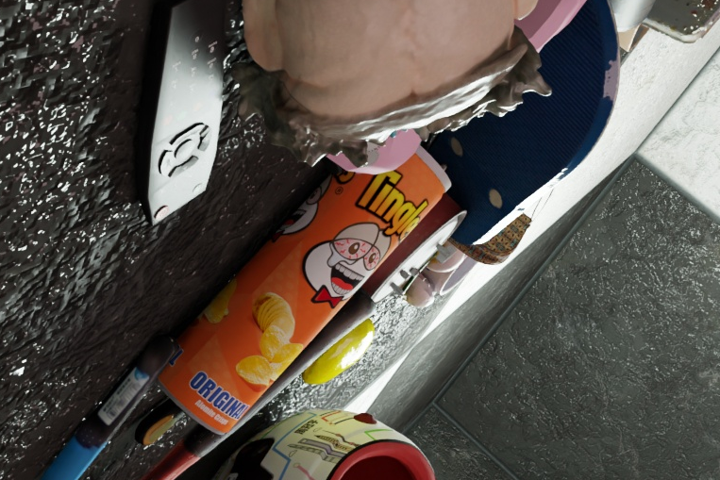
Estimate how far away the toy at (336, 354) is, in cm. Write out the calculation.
Edges: (306, 383), (374, 325)
Physical size across the view ≈ 9.2 cm
Apparent size = sqrt((374 - 306)^2 + (383 - 325)^2) = 89 px
Focal length ≈ 870 px
Distance = focal length * physical size / apparent size = 870 * 9.2 / 89 = 89.9 cm
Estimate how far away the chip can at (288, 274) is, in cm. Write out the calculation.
Edges: (417, 151), (180, 410)
Physical size across the view ≈ 22.0 cm
Apparent size = sqrt((417 - 180)^2 + (410 - 151)^2) = 351 px
Distance = focal length * physical size / apparent size = 870 * 22.0 / 351 = 54.5 cm
